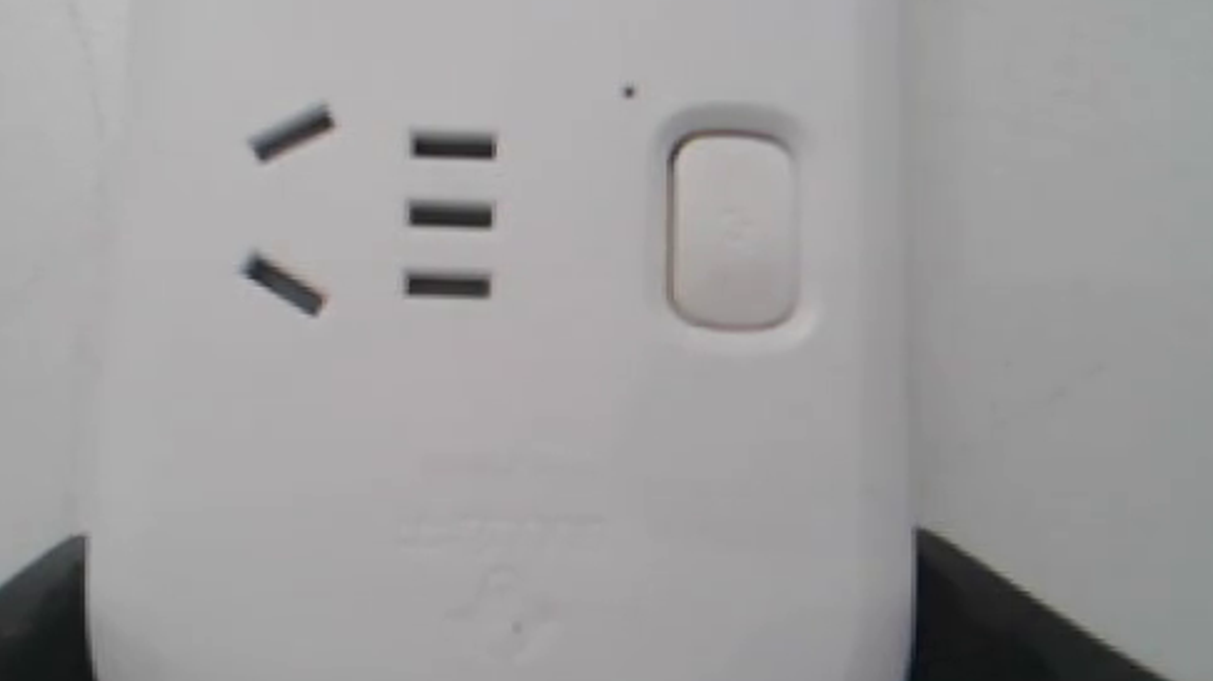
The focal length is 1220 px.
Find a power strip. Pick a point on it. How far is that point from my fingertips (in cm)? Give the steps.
Where the fingertips would meet: at (504, 670), depth ≈ 12.0 cm
Power strip: at (505, 425), depth ≈ 10.2 cm
Forward = object depth − fingertip depth = 10.2 − 12.0 = -1.8 cm
Right of the fingertips ≈ 0.0 cm
Down from the fingertips ≈ -2.5 cm
Total distance = √(forward² + right² + down²) = √((-1.8)² + 0.0² + (-2.5)²) = 3.1 cm
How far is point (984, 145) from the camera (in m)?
0.14
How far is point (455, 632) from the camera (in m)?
0.10
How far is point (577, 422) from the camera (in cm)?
10.3
